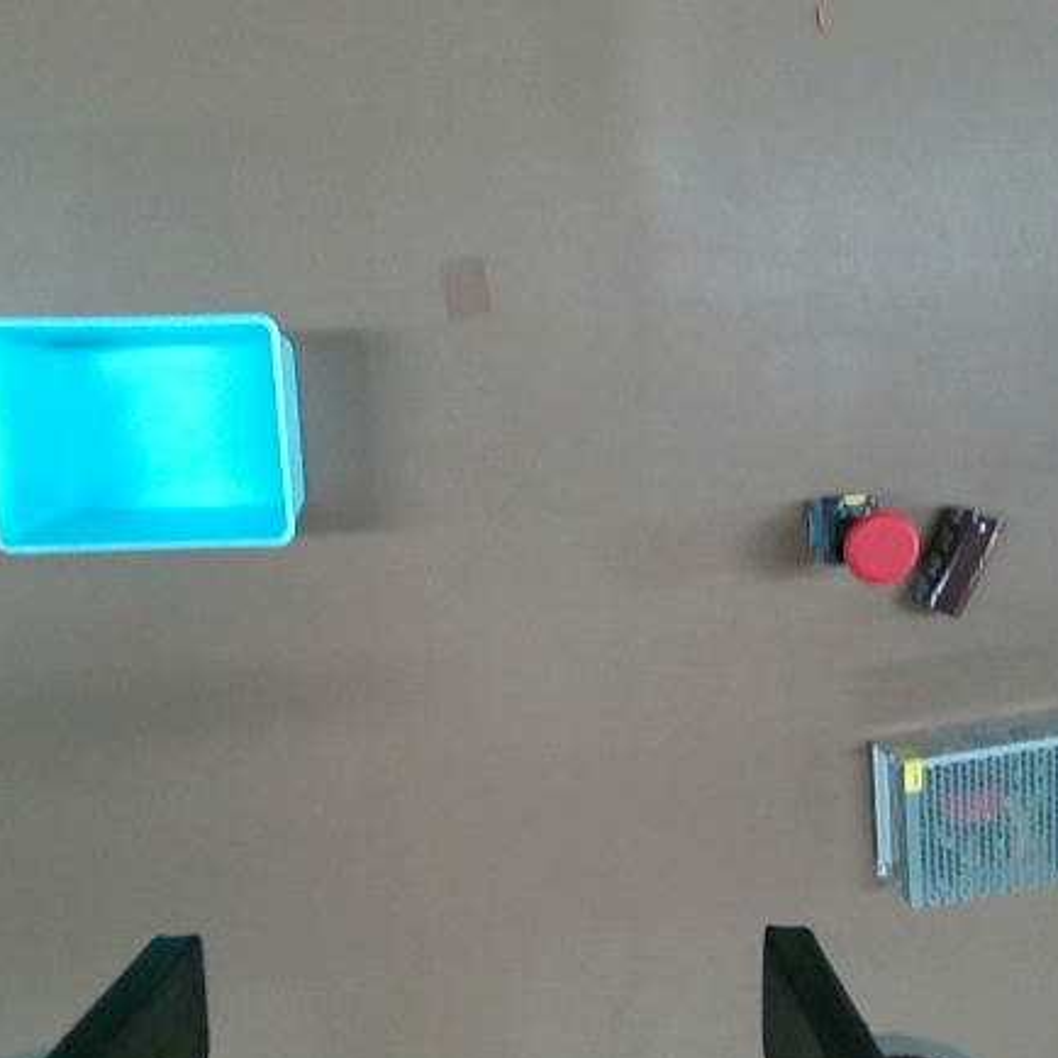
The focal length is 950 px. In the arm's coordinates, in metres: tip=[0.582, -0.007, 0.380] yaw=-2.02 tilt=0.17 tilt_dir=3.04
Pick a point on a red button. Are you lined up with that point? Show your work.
Red button: pixel (878, 542)
Spot straight below the gripper: (489, 537)
Gap right in the image: about 0.197 m
Gap up in the image: about 0.004 m
Image right, in the arm's axes = (cos(yaw), sin(yaw)) = (cos(-2.02), sin(-2.02)) = (-0.434, -0.901)
Image up, in the arm's axes = (-sin(yaw), cos(yaw)) = (0.901, -0.434)
Move = gap right * image right + gap up * image up = 0.197 * (-0.434, -0.901) + 0.004 * (0.901, -0.434) = (-0.082, -0.179) m
Target = tip + move = (0.582, -0.007) + (-0.082, -0.179) = (0.500, -0.186) m
Distance to move = sqrt((-0.082)^2 + (-0.179)^2) = 0.197 m
Lined up (within 0.02 m)? 0.197 >= 0.02, so no
